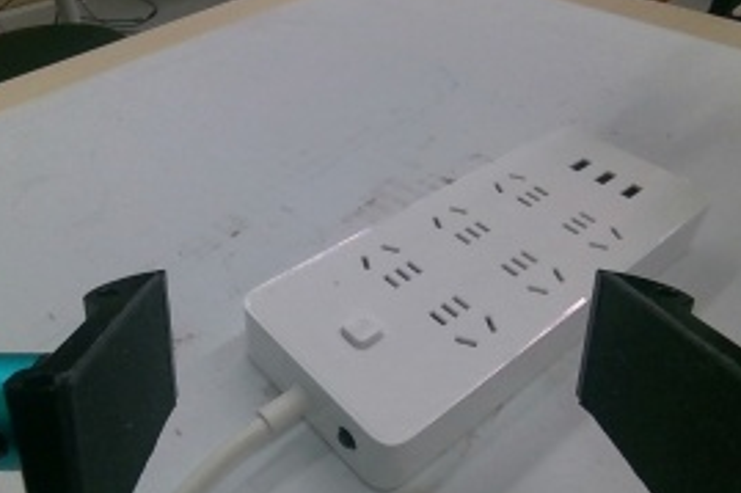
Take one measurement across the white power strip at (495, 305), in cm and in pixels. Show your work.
Real span ≈ 9.0 cm
Opposite edges: (416, 204), (544, 366)
Apparent span = √((544 − 416)² + (366 − 204)²) = 206 px
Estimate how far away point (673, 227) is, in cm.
26.3
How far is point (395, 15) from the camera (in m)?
0.51
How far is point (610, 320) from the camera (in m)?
0.10
